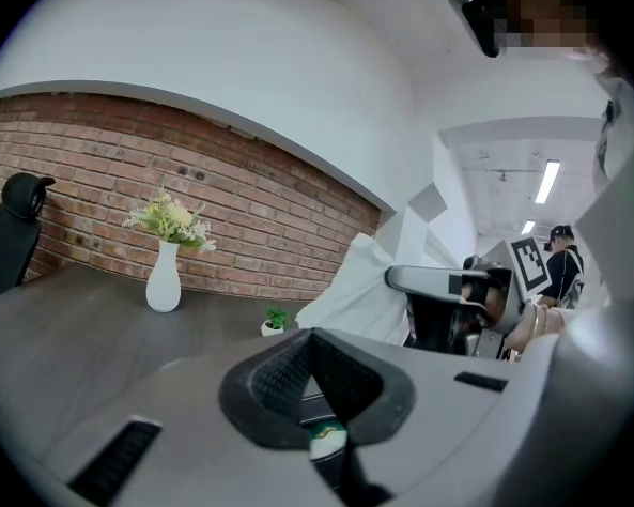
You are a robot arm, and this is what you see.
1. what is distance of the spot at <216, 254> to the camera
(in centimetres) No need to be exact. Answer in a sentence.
The distance between the camera and the spot at <216, 254> comes out to 59 cm.
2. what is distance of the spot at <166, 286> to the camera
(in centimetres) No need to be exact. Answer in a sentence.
The distance between the camera and the spot at <166, 286> comes out to 34 cm.
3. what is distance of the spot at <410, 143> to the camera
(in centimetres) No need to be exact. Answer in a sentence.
The distance between the camera and the spot at <410, 143> comes out to 97 cm.
